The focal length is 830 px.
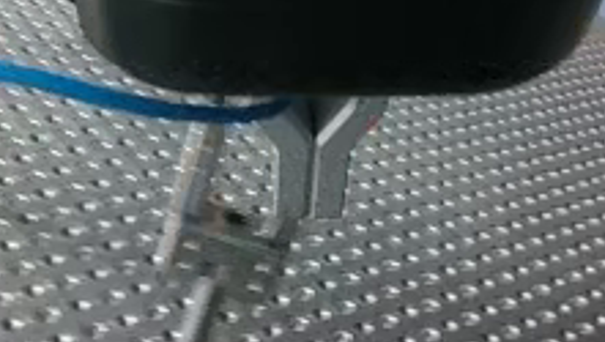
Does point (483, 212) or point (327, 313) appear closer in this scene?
point (327, 313)

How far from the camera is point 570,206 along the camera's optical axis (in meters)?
0.520

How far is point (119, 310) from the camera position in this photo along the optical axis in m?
0.344

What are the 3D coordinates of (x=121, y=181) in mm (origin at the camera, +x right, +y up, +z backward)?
(-91, -6, -416)

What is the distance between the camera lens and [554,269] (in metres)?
0.458

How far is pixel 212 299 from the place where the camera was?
23.0 cm

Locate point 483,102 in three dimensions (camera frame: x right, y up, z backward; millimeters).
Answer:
(128, 49, -599)

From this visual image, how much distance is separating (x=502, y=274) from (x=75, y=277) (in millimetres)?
221

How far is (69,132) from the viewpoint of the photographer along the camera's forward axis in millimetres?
432

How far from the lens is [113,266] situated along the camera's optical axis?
363 millimetres

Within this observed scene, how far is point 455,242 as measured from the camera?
452 millimetres

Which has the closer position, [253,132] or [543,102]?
[253,132]

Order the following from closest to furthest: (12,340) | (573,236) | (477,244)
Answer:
(12,340), (477,244), (573,236)

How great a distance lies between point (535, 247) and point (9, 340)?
28.7cm

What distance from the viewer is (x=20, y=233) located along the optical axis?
36.1 cm

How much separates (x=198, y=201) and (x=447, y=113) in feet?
1.254

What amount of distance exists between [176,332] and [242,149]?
5.77 inches

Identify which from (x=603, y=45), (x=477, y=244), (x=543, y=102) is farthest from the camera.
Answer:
(x=603, y=45)

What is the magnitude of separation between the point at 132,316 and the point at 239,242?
0.492 feet

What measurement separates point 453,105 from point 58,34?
269 millimetres

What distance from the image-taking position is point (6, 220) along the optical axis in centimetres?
36.6

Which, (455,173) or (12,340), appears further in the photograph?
(455,173)

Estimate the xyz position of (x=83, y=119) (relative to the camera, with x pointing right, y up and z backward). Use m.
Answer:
(-0.119, 0.028, -0.445)
